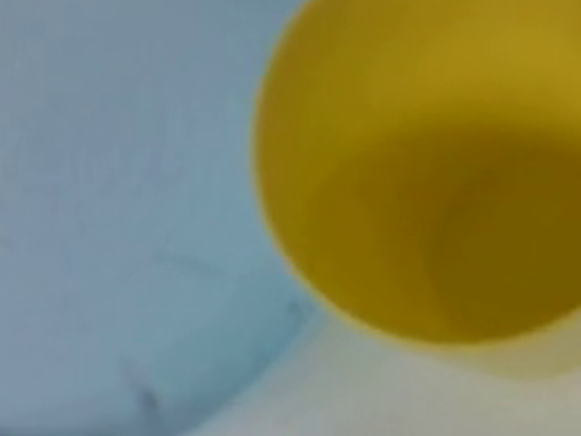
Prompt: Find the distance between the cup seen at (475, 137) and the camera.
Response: 13 inches

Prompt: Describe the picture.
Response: A blurry close-up looks down into an empty yellow cup, with a pale blue surface with a curved edge to the left and an off-white surface below.

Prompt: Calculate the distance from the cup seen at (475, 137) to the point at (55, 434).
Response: 5 inches

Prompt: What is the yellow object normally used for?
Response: Holding drinks

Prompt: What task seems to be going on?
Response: The camera seems to be positioned close over an open container, perhaps to pick it up or place something in it.

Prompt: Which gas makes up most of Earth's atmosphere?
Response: Nitrogen

